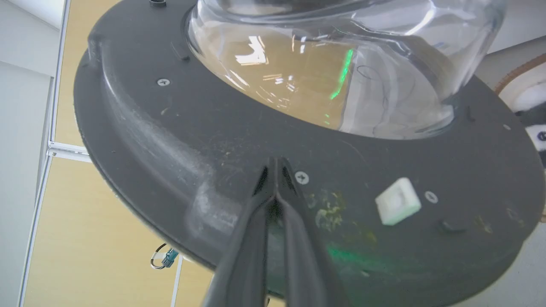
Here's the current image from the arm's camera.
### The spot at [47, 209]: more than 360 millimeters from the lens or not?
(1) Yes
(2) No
1

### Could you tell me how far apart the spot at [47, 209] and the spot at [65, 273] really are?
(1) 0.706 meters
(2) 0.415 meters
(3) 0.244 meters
3

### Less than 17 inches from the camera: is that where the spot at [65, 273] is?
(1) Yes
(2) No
2

